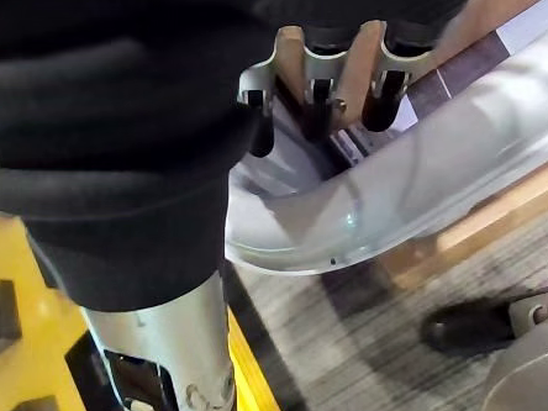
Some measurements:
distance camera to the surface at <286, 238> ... 5.9 in
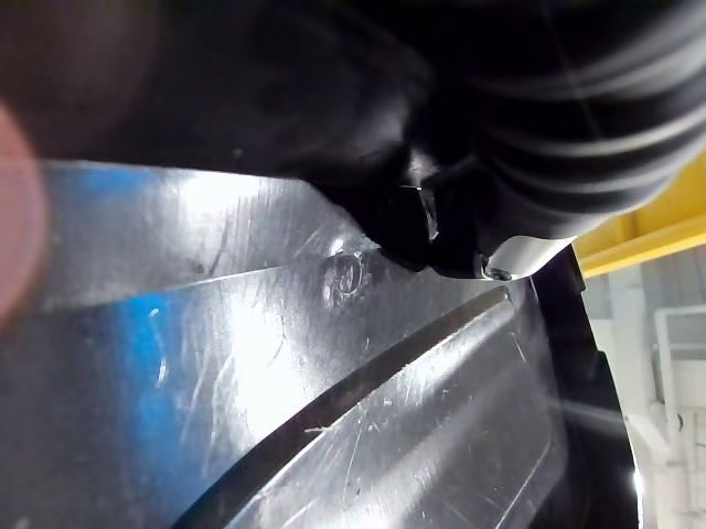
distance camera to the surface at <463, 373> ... 4.5 in
